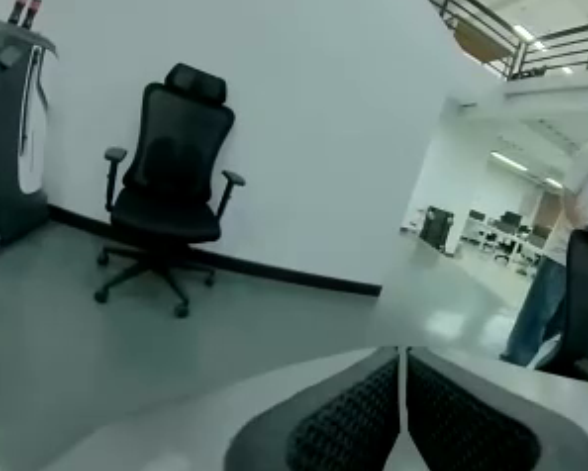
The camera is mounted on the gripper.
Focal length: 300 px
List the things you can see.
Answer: gripper fingers, office chairs, white wall, person in jeans, desks, railing, ceiling lights
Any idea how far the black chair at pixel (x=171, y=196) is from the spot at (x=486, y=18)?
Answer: 14.6 ft
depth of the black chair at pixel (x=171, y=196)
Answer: 5.8 ft
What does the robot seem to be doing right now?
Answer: No clear task is under way; the gripper is empty over a pale surface.
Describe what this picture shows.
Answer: A tilted view of an office with a gripper over a pale surface in front, a black wheeled chair against a white wall, and a person partly visible at the right edge near a bright work area.
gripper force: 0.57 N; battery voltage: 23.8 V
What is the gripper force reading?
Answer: The gripper force reads 0.57 N.
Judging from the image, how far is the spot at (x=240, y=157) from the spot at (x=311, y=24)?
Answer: 3.1 ft
